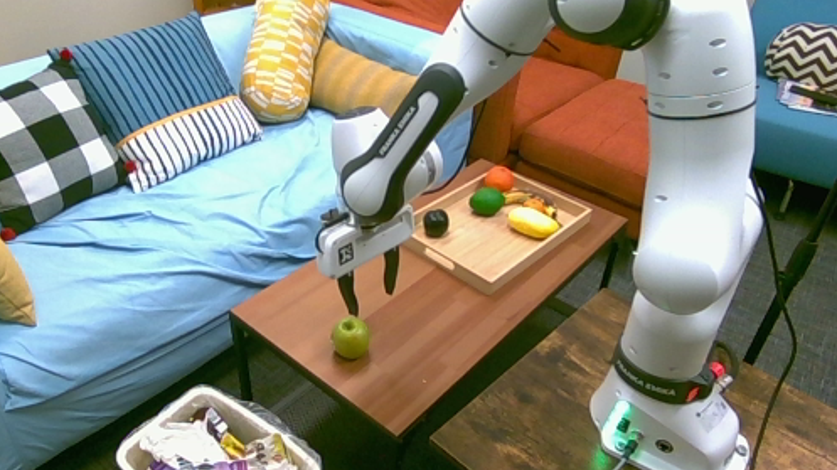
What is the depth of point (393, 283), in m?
1.196
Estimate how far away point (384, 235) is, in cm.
113.3
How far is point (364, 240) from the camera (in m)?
1.103
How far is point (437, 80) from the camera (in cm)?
82.8
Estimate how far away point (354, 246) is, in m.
1.089
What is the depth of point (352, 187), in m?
0.928
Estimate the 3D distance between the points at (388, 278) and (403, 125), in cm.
39.7
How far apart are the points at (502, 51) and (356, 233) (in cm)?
39.4
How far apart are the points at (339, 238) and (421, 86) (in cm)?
31.0
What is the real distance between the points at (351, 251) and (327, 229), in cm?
5.9
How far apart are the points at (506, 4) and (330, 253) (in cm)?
46.1
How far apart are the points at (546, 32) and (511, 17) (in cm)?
5.7
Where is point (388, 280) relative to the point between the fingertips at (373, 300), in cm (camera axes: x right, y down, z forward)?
2.7, -3.5, 1.2
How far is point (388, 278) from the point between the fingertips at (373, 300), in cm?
4.8
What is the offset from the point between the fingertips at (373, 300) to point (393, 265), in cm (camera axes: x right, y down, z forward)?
3.6, -6.3, -0.4
